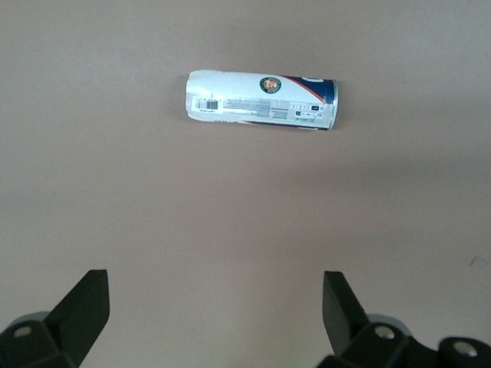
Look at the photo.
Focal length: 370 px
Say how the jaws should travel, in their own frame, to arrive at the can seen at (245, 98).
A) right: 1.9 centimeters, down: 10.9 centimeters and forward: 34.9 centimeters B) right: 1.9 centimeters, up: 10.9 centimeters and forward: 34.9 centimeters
B) right: 1.9 centimeters, up: 10.9 centimeters and forward: 34.9 centimeters
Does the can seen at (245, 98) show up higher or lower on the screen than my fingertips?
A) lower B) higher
B) higher
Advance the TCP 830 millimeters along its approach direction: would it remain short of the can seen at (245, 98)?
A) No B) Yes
A) No
